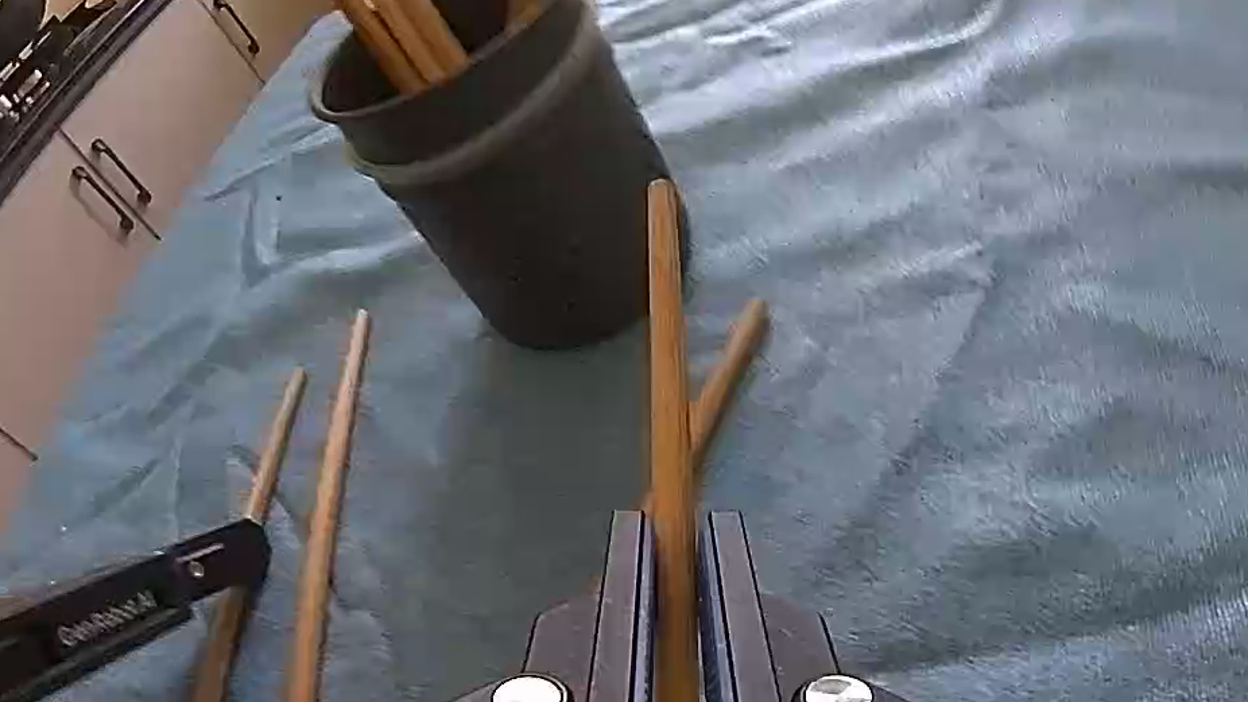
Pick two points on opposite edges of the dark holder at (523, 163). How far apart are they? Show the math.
True size ≈ 6.9 cm
Edge pixels: (422, 234), (620, 72)
Size in the image = √((620 - 422)² + (234 - 72)²) = 256 px
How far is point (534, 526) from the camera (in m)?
0.216
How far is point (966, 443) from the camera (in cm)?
18.2
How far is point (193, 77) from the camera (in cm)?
115.2
